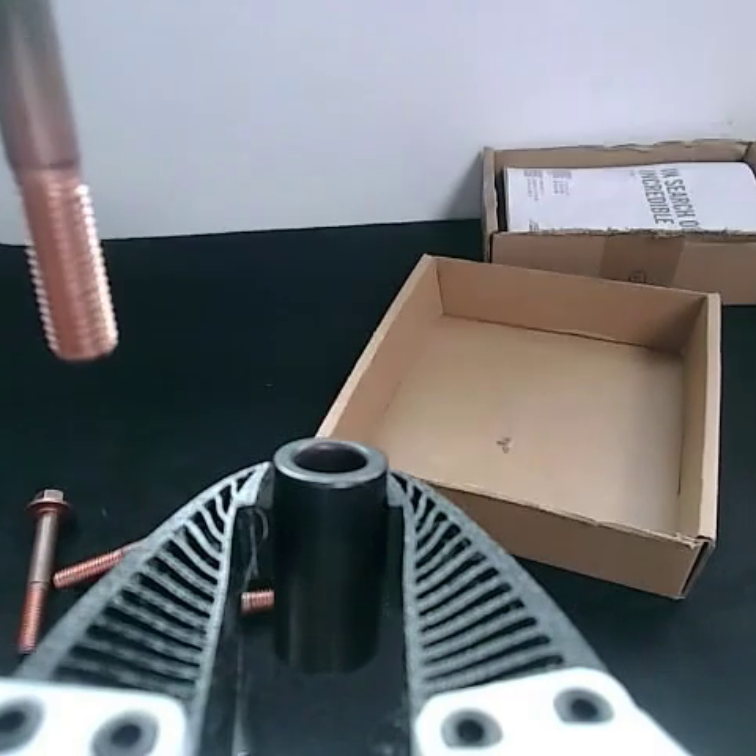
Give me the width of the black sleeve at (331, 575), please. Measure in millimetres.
19 millimetres

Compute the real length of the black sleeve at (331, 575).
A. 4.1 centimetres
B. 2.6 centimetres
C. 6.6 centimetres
A. 4.1 centimetres

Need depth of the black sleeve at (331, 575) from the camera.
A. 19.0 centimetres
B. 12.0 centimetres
B. 12.0 centimetres

